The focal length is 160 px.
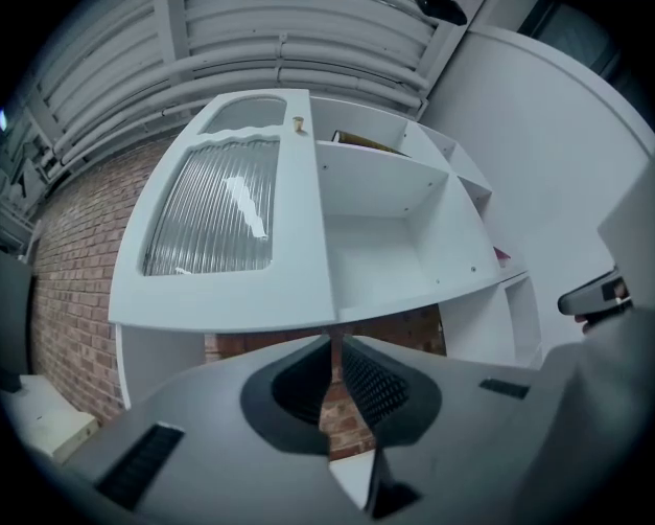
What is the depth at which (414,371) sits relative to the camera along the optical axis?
0.052m

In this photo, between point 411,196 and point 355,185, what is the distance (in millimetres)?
196

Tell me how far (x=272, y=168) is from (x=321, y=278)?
191 millimetres

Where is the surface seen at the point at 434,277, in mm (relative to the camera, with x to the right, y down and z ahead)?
(341, 50, 445)

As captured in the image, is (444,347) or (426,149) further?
(444,347)

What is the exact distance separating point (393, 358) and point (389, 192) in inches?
17.99

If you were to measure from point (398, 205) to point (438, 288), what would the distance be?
11.77 inches

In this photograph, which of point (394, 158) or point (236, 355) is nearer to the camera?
point (394, 158)

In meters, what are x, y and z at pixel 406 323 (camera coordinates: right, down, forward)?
(0.275, 0.215, 0.494)

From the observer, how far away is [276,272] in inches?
6.13

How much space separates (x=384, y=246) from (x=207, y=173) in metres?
0.500

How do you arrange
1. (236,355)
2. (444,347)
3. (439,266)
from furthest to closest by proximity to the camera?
(444,347) → (439,266) → (236,355)

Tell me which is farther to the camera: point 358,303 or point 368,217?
point 368,217

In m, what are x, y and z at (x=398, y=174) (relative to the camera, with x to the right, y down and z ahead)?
(0.181, -0.227, 0.351)

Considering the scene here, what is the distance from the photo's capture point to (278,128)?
236 mm

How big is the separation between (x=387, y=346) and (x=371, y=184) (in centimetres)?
40.4

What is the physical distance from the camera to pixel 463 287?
21.9 cm

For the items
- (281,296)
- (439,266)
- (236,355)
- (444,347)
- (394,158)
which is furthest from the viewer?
(444,347)

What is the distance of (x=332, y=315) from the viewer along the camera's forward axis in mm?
151

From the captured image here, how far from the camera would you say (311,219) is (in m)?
0.181

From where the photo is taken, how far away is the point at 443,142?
0.509m

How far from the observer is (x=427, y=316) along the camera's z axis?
1.694ft

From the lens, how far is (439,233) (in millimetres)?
416
